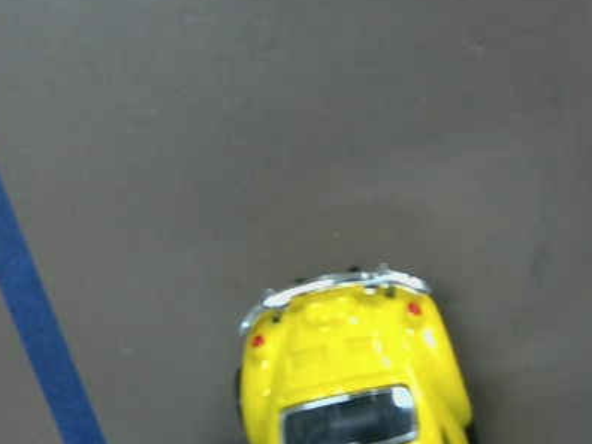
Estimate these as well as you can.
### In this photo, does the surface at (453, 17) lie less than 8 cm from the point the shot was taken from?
No.

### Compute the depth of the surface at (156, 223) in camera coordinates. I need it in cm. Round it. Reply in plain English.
The distance between the lens and the surface at (156, 223) is 16 cm.

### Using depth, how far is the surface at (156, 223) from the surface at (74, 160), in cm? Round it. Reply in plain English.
The 3D distance between the surface at (156, 223) and the surface at (74, 160) comes to 2 cm.

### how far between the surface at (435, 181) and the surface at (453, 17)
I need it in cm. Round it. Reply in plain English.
The distance from the surface at (435, 181) to the surface at (453, 17) is 3 cm.

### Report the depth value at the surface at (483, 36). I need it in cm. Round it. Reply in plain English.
In this image, the depth of the surface at (483, 36) is roughly 14 cm.

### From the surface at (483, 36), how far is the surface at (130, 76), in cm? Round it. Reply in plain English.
As the crow flies, the surface at (483, 36) to the surface at (130, 76) is 7 cm.

